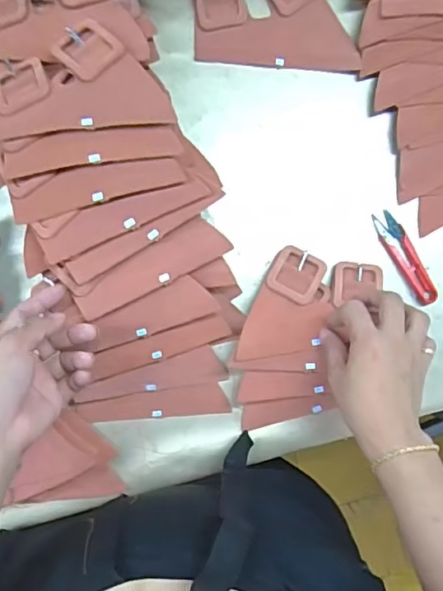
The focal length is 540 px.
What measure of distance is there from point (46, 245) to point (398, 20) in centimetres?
37.9

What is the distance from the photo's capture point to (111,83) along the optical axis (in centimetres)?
45.6

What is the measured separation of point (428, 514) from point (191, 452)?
23.1cm

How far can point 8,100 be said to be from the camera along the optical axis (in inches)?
17.94

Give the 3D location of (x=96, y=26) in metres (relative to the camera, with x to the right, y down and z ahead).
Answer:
(-0.104, -0.222, 0.469)

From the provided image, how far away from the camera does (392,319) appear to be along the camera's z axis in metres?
0.460

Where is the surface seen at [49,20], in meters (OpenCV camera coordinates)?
(-0.148, -0.235, 0.484)

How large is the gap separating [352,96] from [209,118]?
0.456 feet

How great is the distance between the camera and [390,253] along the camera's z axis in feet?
1.779

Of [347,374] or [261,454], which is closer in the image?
[347,374]

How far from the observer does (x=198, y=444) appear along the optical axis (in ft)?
1.722

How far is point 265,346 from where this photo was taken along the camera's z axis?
0.496m

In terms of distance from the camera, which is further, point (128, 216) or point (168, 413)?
point (168, 413)

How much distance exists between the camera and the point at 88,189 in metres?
0.451

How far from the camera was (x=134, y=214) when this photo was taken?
0.455m

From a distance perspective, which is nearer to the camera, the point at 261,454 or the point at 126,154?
the point at 126,154

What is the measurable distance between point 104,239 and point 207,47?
218 mm

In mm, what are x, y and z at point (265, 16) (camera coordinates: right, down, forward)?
(41, -258, 533)

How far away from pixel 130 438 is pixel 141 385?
5.5 centimetres

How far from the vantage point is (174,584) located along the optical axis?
0.327 meters

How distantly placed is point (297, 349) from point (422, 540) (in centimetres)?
19.3
